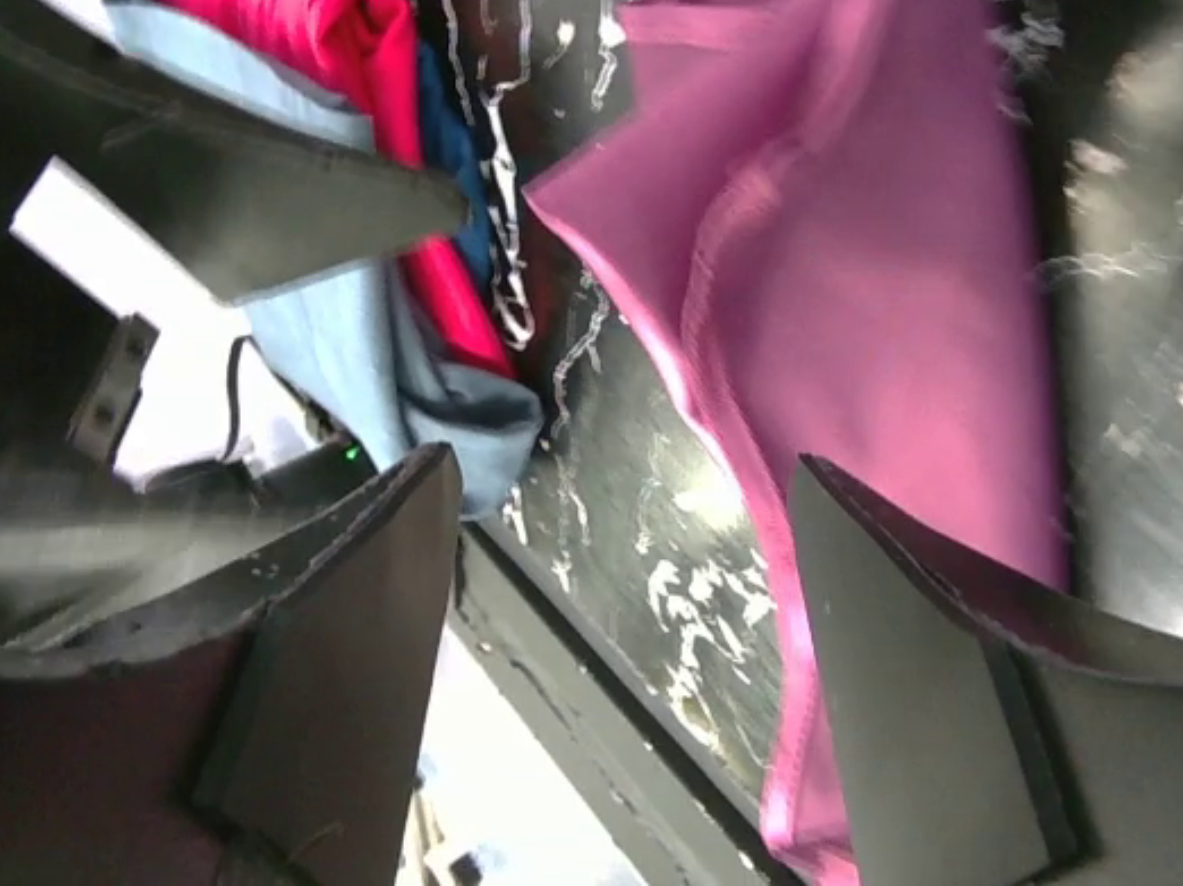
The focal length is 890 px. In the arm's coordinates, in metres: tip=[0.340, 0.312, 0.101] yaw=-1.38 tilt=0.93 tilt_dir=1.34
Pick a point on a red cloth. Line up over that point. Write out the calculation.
Red cloth: pixel (329, 19)
Where the gripper would land: (832, 354)
Error right in the image ≈ -0.210 m
Error up in the image ≈ 0.039 m
Image right, in the arm's axes = (cos(yaw), sin(yaw)) = (cos(-1.38), sin(-1.38)) = (0.190, -0.982)
Image up, in the arm's axes = (-sin(yaw), cos(yaw)) = (0.982, 0.190)
Move = error right × image right + error up × image up = -0.210 × (0.190, -0.982) + 0.039 × (0.982, 0.190) = (-0.002, 0.214) m
Target = tip + move = (0.340, 0.312) + (-0.002, 0.214) = (0.338, 0.526) m
Length of the move = √((-0.002)² + 0.214²) = 0.214 m
Already lined up (within 0.02 m)? 0.214 ≥ 0.02, so no
